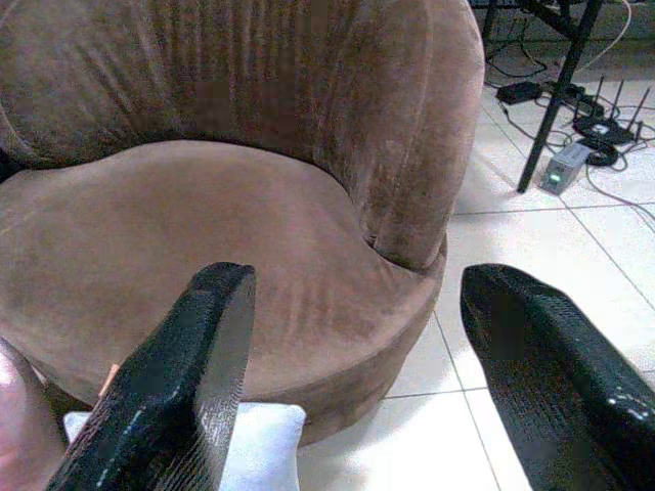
### Which one is farther, camera-wise: pixel x=182, y=150 or pixel x=536, y=428?
pixel x=182, y=150

### What's the range from the camera to pixel x=195, y=295?
7.9 centimeters

### Pixel x=315, y=31: how much farther than pixel x=430, y=84?
16.8 centimeters

